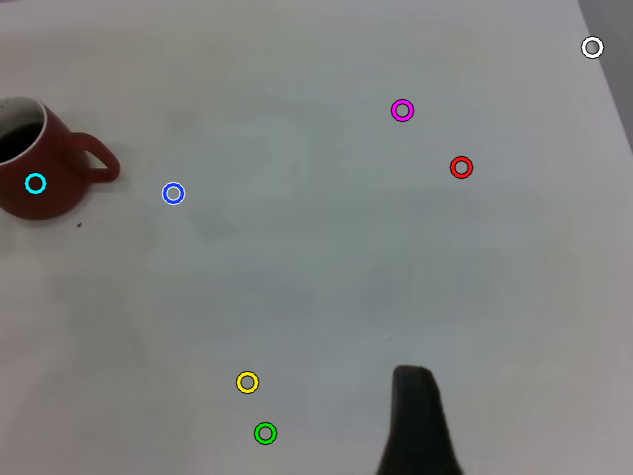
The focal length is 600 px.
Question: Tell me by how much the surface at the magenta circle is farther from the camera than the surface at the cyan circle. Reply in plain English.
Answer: The surface at the magenta circle is farther by 8.6cm.

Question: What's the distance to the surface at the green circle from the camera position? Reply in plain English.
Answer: 46.6cm.

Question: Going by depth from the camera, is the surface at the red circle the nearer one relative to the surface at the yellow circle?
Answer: no

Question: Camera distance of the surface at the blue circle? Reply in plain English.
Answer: Around 58.4cm.

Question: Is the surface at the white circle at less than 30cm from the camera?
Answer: no

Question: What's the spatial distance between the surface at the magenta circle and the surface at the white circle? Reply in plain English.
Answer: They're about 21.9cm apart.

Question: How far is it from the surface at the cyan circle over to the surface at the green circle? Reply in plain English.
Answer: The distance is about 29.4cm.

